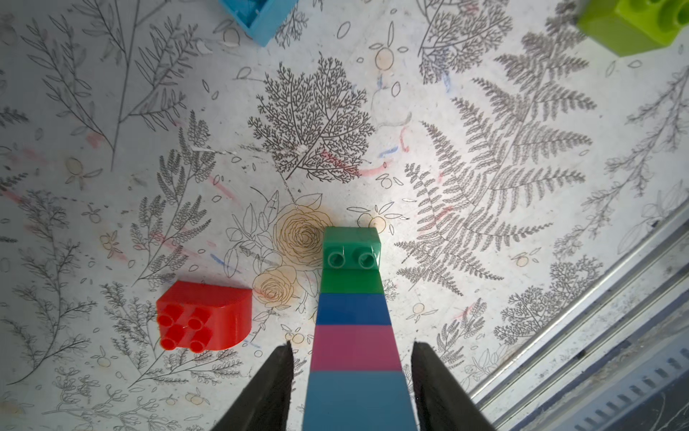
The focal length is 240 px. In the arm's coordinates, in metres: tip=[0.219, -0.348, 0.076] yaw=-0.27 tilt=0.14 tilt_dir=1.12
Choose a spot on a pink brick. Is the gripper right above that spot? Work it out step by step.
Pink brick: at (350, 347)
Where the gripper would land: (348, 354)
Error right in the picture ≈ 0.001 m
Error up in the picture ≈ 0.005 m
Picture right, in the arm's axes = (cos(yaw), sin(yaw)) = (cos(-0.27), sin(-0.27)) = (0.964, -0.267)
Picture up, in the arm's axes = (-sin(yaw), cos(yaw)) = (0.267, 0.964)
Move = error right × picture right + error up × picture up = 0.001 × (0.964, -0.267) + 0.005 × (0.267, 0.964) = (0.002, 0.005) m
Target = tip + move = (0.219, -0.348) + (0.002, 0.005) = (0.221, -0.343) m
Length of the move = √(0.002² + 0.005²) = 0.005 m
Lined up (within 0.02 m)? 0.005 < 0.02, so yes
